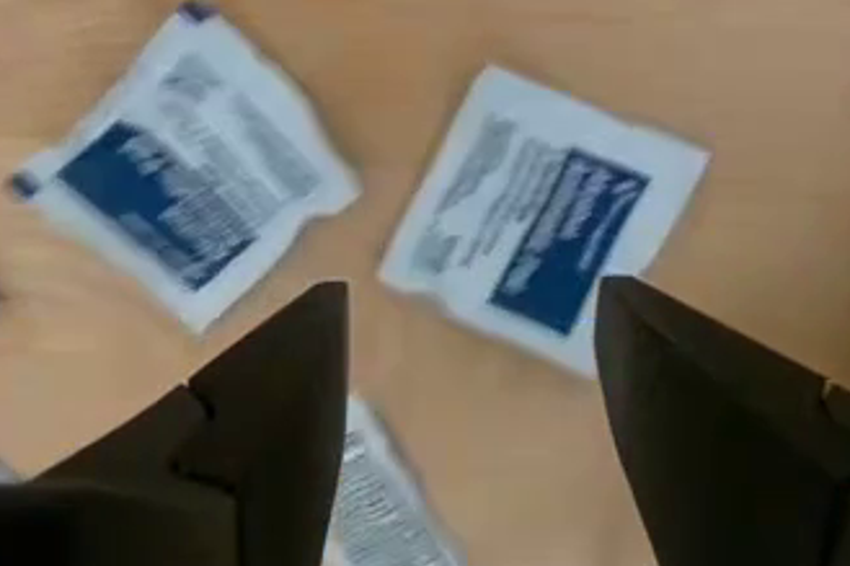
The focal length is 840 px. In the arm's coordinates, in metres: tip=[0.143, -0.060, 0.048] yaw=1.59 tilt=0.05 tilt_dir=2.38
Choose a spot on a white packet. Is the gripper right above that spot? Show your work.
White packet: pixel (554, 192)
Where the gripper would land: (435, 165)
Offset right in the picture ~ 0.024 m
Offset up in the picture ~ -0.006 m
Picture right, in the arm's axes = (cos(yaw), sin(yaw)) = (cos(1.59), sin(1.59)) = (-0.019, 1.000)
Picture up, in the arm's axes = (-sin(yaw), cos(yaw)) = (-1.000, -0.019)
Move = offset right * picture right + offset up * picture up = 0.024 * (-0.019, 1.000) + (-0.006) * (-1.000, -0.019) = (0.006, 0.024) m
Target = tip + move = (0.143, -0.060) + (0.006, 0.024) = (0.149, -0.036) m
Distance to move = sqrt(0.006**2 + 0.024**2) = 0.025 m
Lined up (within 0.02 m)? 0.025 >= 0.02, so no
